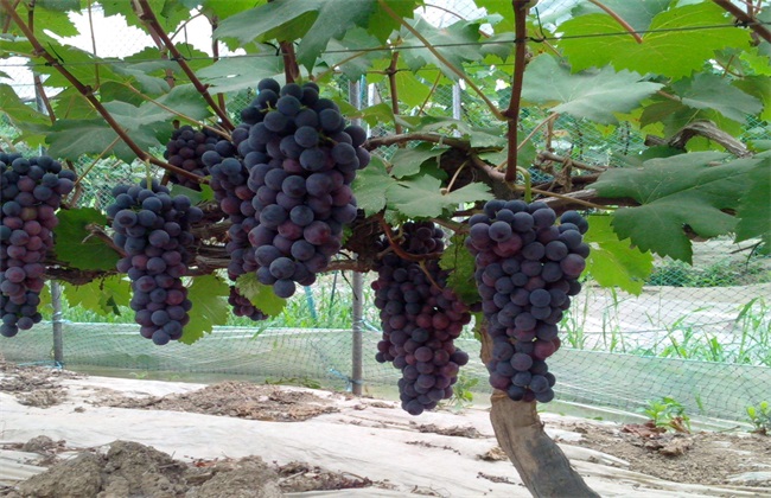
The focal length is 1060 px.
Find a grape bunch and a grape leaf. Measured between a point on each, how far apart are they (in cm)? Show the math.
Grape bunch: pixel (299, 182), depth ~ 110.3 cm
Grape leaf: pixel (676, 199), depth ~ 120.6 cm
Offset across the image ~ 42.2 cm
Depth offset = 120.6 - 110.3 = 10.3 cm
Total distance = sqrt(offset across the image**2 + depth offset**2) = sqrt(42.2**2 + 10.3**2) = 43.4 cm
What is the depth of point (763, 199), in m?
1.117
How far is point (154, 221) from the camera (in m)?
1.355
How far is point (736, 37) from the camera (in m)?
1.223
